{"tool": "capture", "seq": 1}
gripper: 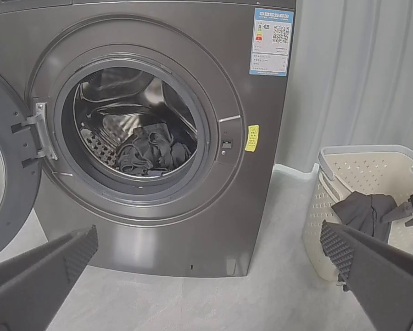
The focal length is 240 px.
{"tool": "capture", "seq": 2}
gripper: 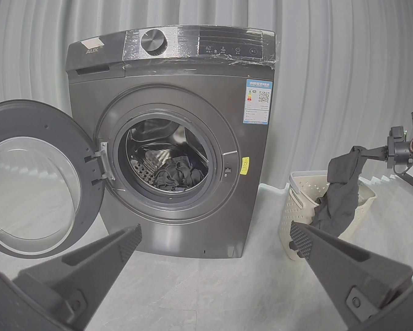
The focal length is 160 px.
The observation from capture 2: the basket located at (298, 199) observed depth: 22.7 in
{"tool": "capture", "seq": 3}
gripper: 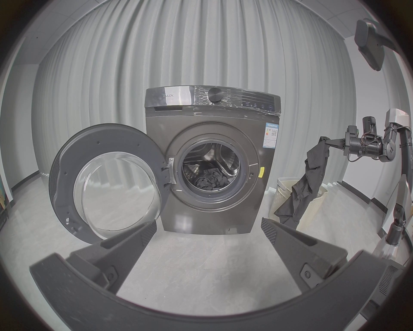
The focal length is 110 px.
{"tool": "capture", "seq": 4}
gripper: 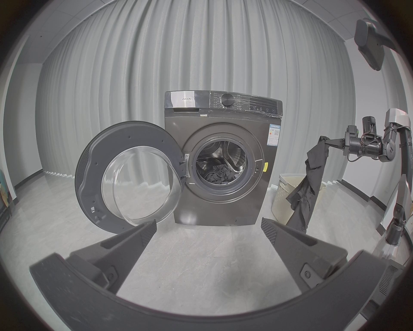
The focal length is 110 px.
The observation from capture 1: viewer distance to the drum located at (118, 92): 26.9 in
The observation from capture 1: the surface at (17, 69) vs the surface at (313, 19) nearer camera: The surface at (17, 69)
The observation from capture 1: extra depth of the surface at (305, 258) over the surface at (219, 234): 7.4 in
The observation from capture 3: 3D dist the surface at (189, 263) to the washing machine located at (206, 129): 27.8 in
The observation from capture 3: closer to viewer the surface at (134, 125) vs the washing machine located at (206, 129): The washing machine located at (206, 129)
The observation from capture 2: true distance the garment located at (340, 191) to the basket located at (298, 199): 8.4 in
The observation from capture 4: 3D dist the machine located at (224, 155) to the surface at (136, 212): 27.0 in
